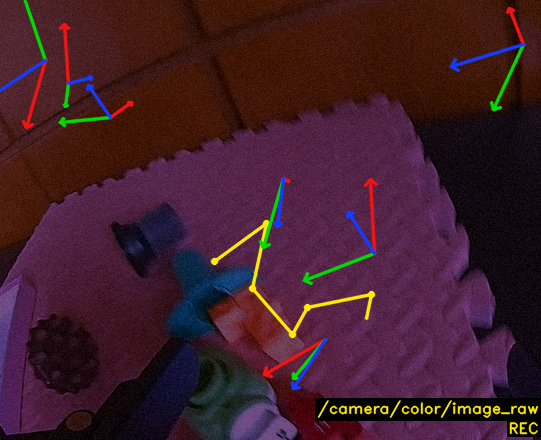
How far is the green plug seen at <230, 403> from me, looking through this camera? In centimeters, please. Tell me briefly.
17.8 centimeters.
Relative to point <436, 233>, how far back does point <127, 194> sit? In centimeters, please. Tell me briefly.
By about 23.8 centimeters.
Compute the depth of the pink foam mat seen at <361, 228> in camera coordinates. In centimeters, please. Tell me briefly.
29.3 centimeters, roughly.
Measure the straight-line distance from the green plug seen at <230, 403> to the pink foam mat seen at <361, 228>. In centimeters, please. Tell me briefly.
approx 17.1 centimeters
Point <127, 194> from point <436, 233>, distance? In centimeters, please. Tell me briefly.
About 40.1 centimeters, straight-line.
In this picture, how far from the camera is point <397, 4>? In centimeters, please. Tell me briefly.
Estimated at 38.2 centimeters.
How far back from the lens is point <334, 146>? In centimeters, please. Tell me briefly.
39.8 centimeters.
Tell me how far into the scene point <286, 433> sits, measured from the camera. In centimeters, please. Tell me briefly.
About 16.9 centimeters.
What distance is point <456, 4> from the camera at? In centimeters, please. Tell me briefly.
It's about 36.8 centimeters away.
